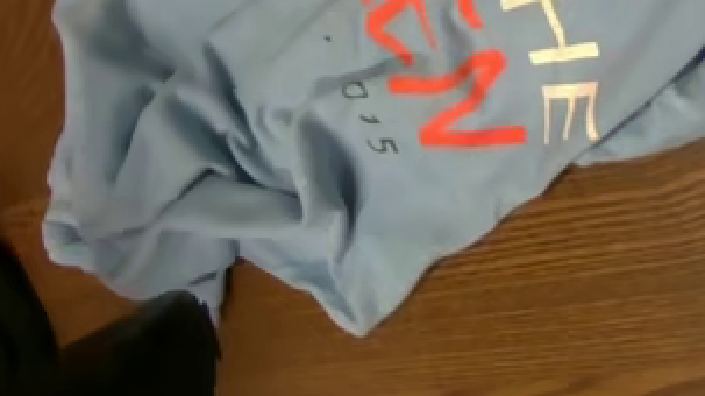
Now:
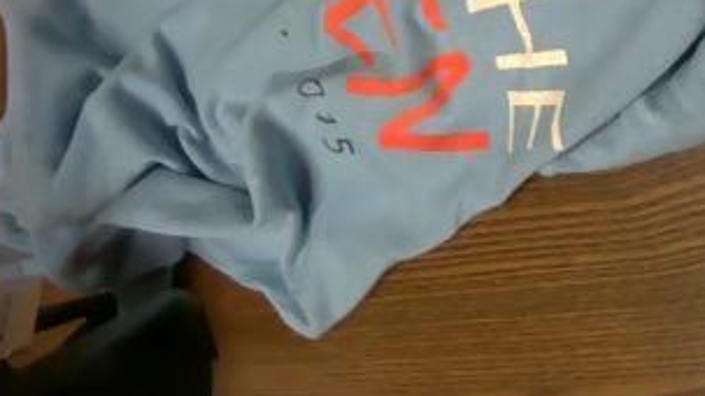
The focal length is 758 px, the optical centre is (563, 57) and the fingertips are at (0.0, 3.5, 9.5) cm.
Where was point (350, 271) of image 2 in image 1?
[395, 268]
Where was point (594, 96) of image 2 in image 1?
[626, 86]
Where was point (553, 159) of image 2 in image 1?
[588, 149]
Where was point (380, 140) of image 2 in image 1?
[421, 139]
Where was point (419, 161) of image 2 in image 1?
[459, 157]
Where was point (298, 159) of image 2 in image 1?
[344, 160]
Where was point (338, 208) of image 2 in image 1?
[382, 206]
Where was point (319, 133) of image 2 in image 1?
[363, 134]
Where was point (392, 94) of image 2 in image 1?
[431, 92]
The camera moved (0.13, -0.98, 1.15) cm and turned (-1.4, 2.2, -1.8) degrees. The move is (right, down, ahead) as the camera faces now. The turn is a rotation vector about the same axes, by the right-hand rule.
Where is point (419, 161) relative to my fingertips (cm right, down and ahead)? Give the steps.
Same point in image 1: (459, 157)
Lens distortion: small
With the camera's turn undone = (459, 157) rotated by (1.4, -2.2, 1.8) degrees = (427, 135)
Parallax in y = 135 - 161 = -26 px
Pixels from centre = 135 - 57 = 78 px
Depth = (focal length * move down - pixels from centre * move ahead) / parallax = (758 * (-0.98) - 78 * 1.15) / (-26) = (-742.84 - 89.7) / (-26) = -832.54 / (-26) = 32.0 cm
Right of the camera = (x - centre x) * depth / focal length = (419 - 563) * 32.0 / 758 = -6.1 cm
Down from the camera = (y - centre y) * depth / focal length = (161 - 57) * 32.0 / 758 = 4.4 cm
From the fingertips = (right, down, depth) - fingertips = (-6.1, 4.4, 32.0) - (0.0, 3.5, 9.5) = (-6.1, 0.9, 22.5) cm
Between the fingers? no
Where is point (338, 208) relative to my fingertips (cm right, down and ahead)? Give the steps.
Same point in image 1: (382, 206)
Lens distortion: small
With the camera's turn undone = (382, 206) rotated by (1.4, -2.2, 1.8) degrees = (347, 182)
Parallax in y = 182 - 208 = -26 px
Pixels from centre = 182 - 57 = 125 px
Depth = (focal length * move down - pixels from centre * move ahead) / parallax = (758 * (-0.98) - 125 * 1.15) / (-26) = (-742.84 - 143.75) / (-26) = -886.59 / (-26) = 34.1 cm
Right of the camera = (x - centre x) * depth / focal length = (338 - 563) * 34.1 / 758 = -10.1 cm
Down from the camera = (y - centre y) * depth / focal length = (208 - 57) * 34.1 / 758 = 6.8 cm
From the fingertips = (right, down, depth) - fingertips = (-10.1, 6.8, 34.1) - (0.0, 3.5, 9.5) = (-10.1, 3.3, 24.6) cm
Between the fingers? no
